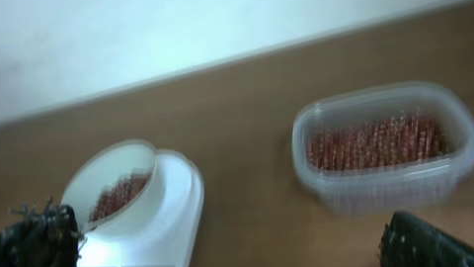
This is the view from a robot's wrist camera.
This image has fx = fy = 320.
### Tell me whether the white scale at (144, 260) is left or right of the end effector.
Left.

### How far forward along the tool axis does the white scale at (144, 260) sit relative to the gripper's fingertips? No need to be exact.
0.17 m.

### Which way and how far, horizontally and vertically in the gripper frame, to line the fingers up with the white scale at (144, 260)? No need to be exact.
Left: 0.10 m and down: 0.22 m.

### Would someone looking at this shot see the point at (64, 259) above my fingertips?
No.

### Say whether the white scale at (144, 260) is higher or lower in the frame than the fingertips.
Lower.

